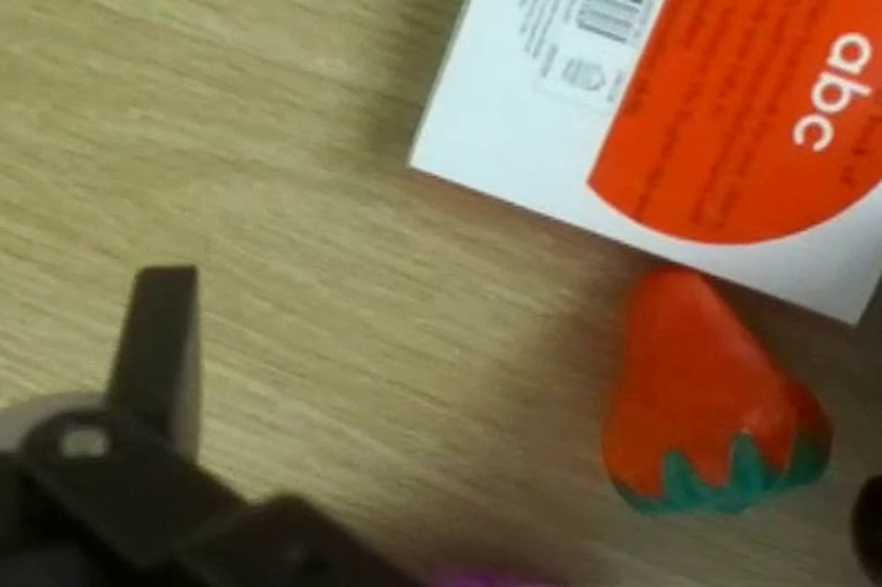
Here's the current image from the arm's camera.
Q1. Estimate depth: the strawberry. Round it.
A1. Roughly 25 cm.

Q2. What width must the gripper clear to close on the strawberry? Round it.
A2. Roughly 4 cm.

